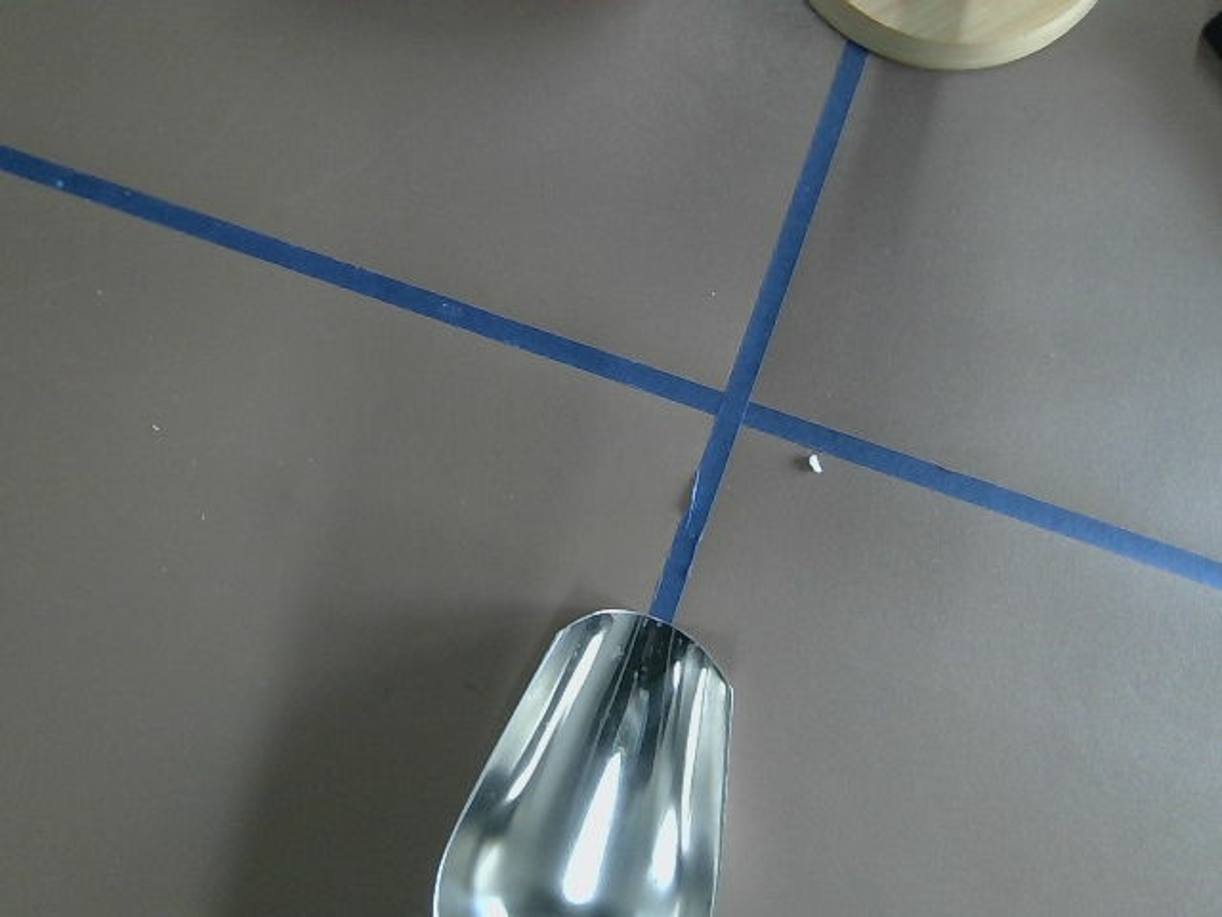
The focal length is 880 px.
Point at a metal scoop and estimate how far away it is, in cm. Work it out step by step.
Position in the image: (592, 816)
Opposite edges: (490, 761), (724, 777)
Size in pixels = √((724 - 490)² + (777 - 761)²) = 235 px
Real size ≈ 8.9 cm
Distance from the camera = focal length · real size / size in pixels = 880 · 8.9 / 235 = 33.3 cm
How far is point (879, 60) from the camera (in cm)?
36.2
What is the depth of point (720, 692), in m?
0.341
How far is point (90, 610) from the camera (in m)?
0.348
